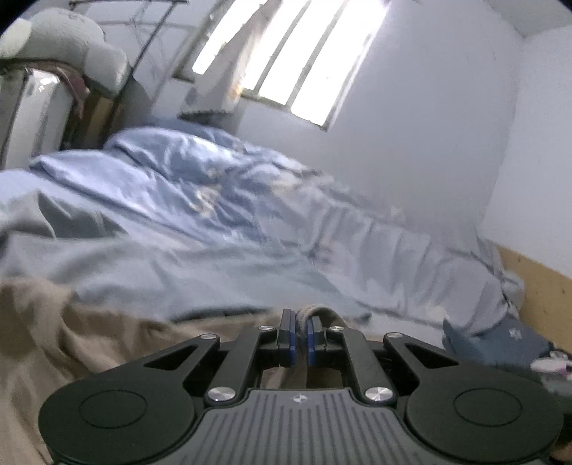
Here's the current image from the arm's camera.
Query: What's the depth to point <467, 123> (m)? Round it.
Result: 1.28 metres.
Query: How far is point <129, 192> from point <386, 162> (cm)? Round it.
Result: 121 centimetres.
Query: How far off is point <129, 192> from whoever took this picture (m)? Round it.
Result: 0.60 metres.
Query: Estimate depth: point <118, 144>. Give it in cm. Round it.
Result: 78 centimetres.
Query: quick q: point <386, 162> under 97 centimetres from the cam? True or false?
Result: False.
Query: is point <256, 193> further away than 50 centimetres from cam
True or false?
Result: True.
